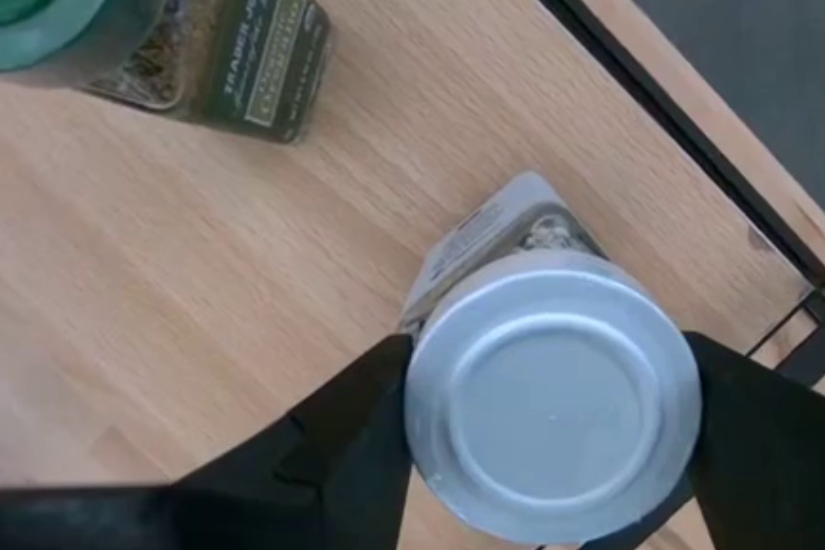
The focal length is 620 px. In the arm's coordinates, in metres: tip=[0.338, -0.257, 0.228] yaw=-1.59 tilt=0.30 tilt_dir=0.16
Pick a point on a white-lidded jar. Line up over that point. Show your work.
White-lidded jar: at (549, 399)
Spot straight below the gripper: (544, 367)
Error right in the picture ≈ 0.000 m
Error up in the picture ≈ 0.001 m
Picture right, in the arm's axes = (cos(yaw), sin(yaw)) = (cos(-1.59), sin(-1.59)) = (-0.019, -1.000)
Picture up, in the arm's axes = (-sin(yaw), cos(yaw)) = (1.000, -0.019)
Move = error right * picture right + error up * picture up = 0.000 * (-0.019, -1.000) + 0.001 * (1.000, -0.019) = (0.001, 0.000) m
Goal = tip + move = (0.338, -0.257) + (0.001, 0.000) = (0.339, -0.257) m
Distance to move = sqrt(0.001^2 + 0.000^2) = 0.001 m
Lined up already (within 0.02 m)? 0.001 < 0.02, so yes
